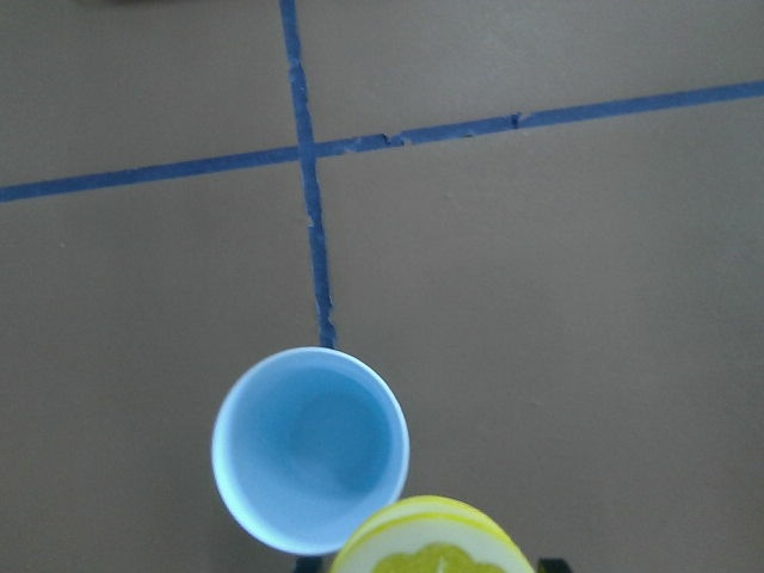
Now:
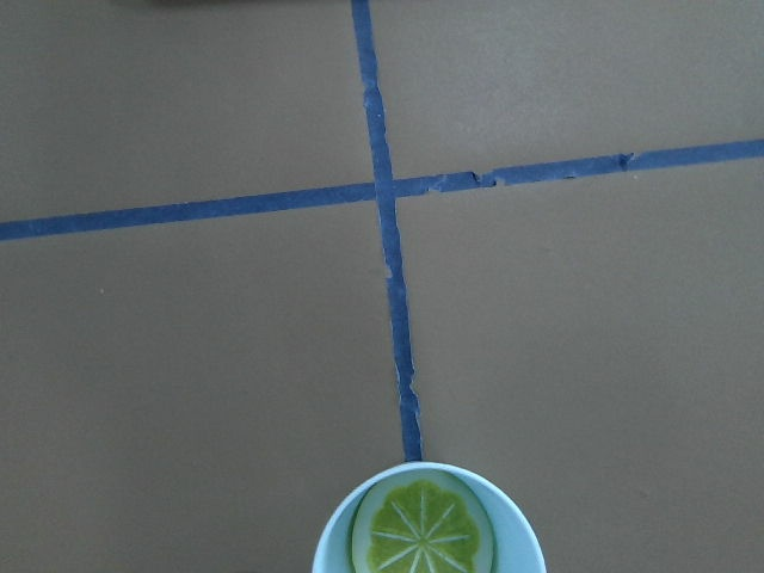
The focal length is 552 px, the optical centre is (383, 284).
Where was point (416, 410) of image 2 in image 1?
[333, 338]
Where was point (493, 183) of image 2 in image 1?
[401, 143]
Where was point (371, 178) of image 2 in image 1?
[295, 142]
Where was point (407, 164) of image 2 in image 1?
[326, 129]
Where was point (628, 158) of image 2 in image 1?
[519, 117]
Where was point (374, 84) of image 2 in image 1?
[298, 62]
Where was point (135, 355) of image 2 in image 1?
[90, 298]
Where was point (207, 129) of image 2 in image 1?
[153, 106]
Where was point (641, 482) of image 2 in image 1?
[530, 394]
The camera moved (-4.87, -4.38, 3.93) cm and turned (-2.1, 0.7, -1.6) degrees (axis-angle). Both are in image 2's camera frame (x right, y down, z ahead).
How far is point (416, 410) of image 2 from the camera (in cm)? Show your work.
In image 1: (333, 338)
Lens distortion: small
Corrected for the turn = (333, 338) rotated by (2.1, -0.7, 1.6) degrees = (325, 316)
Disparity in y = 316 − 410 = -94 px
Pixels from centre = 316 − 284 = 32 px
Depth = (focal length × move down − pixels from centre × move ahead) / disparity = (552 × (-4.38) − 32 × 3.93) / (-94) = (-2417.76 − 125.76) / (-94) = -2543.52 / (-94) = 27.1 cm
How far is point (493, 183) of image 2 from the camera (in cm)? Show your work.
In image 1: (401, 143)
Lens distortion: small
Corrected for the turn = (401, 143) rotated by (2.1, -0.7, 1.6) degrees = (399, 122)
Disparity in x = 399 − 493 = -94 px
Pixels from centre = 399 − 383 = 16 px
Depth = (focal length × move right − pixels from centre × move ahead) / disparity = (552 × (-4.87) − 16 × 3.93) / (-94) = (-2688.24 − 62.88) / (-94) = -2751.12 / (-94) = 29.3 cm
